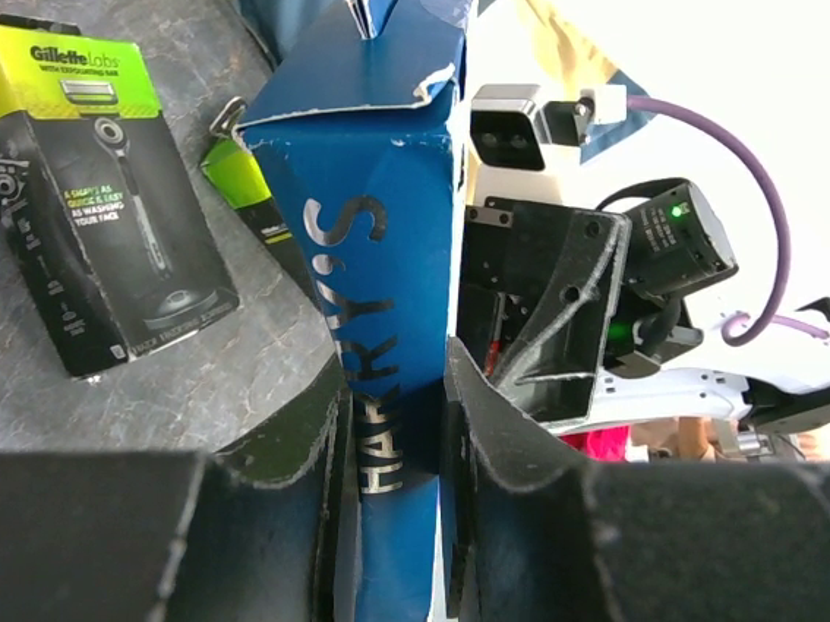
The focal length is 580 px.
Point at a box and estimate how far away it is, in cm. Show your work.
Position in the image: (53, 110)
Edges: (13, 18), (164, 344)
Span in the image = √((164 − 13)² + (344 − 18)²) = 359 px
Real span ≈ 19.3 cm
Depth = focal length × real span / span in the image = 580 × 19.3 / 359 = 31.2 cm
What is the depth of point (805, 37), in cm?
68.2
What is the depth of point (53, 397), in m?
0.309
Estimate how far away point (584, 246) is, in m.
0.265
